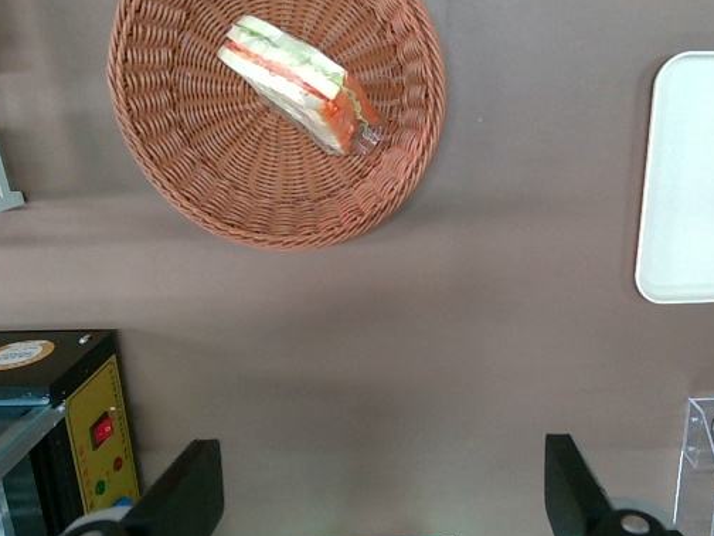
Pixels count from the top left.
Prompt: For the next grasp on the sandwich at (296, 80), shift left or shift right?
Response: Left.

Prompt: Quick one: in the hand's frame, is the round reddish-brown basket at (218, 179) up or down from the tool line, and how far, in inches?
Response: 2.0in up.

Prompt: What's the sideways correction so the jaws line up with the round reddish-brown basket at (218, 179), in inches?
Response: 7.4in left.

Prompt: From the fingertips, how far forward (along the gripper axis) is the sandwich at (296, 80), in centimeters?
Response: About 29.7cm.

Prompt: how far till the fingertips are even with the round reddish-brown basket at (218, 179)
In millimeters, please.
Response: About 400mm.

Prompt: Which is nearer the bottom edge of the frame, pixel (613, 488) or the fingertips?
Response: Pixel (613, 488).

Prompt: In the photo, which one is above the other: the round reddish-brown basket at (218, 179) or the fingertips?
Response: The round reddish-brown basket at (218, 179).

